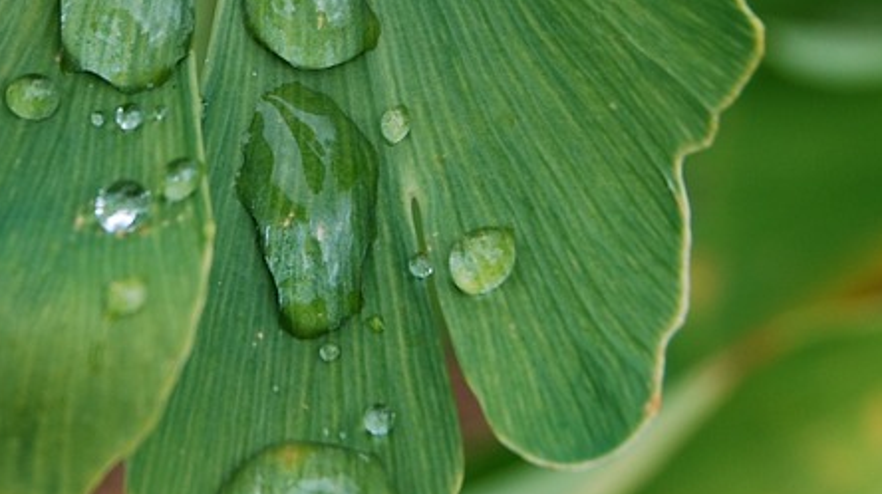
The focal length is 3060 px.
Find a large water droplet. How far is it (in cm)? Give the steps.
Position in the image: (310, 207)
Edges: (296, 84), (324, 334)
Size in the image = √((324 − 296)² + (334 − 84)²) = 252 px
Actual size ≈ 1.4 cm
Depth = focal length × actual size / size in the image = 3060 × 1.4 / 252 = 17.0 cm
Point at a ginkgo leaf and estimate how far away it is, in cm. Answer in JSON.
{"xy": [205, 86], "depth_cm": 17.2}
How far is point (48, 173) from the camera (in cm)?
17.1
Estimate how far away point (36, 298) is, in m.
0.170
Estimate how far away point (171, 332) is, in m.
0.167
